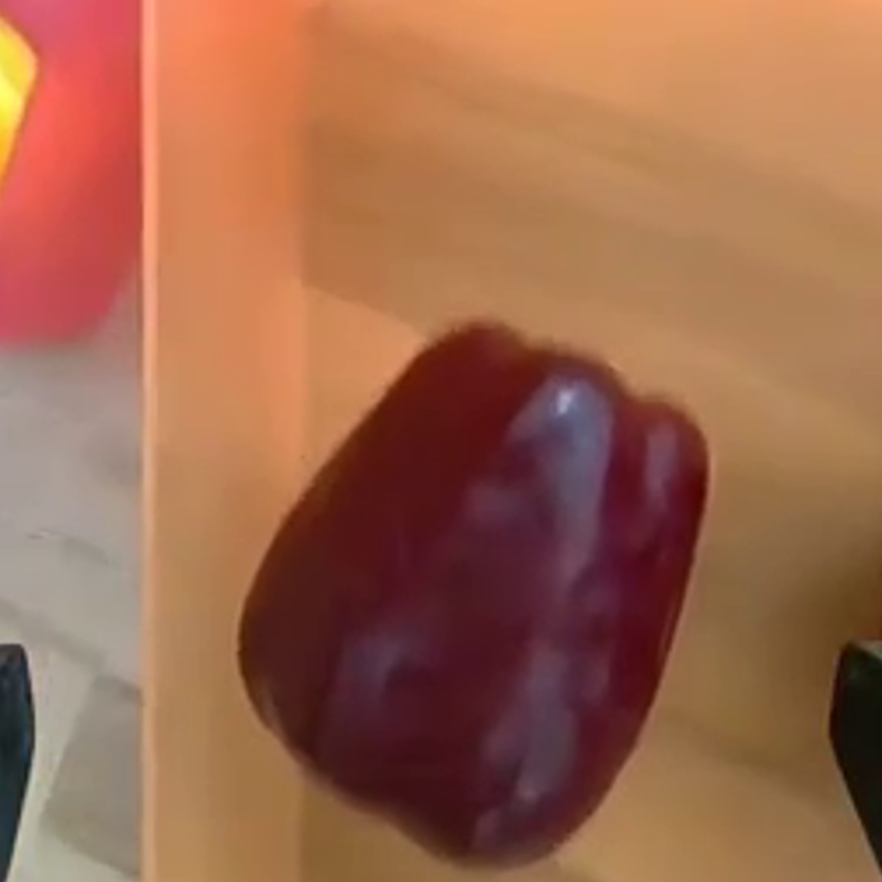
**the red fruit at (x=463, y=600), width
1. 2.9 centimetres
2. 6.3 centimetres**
2. 6.3 centimetres

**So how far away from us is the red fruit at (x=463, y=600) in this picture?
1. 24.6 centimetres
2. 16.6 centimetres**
2. 16.6 centimetres

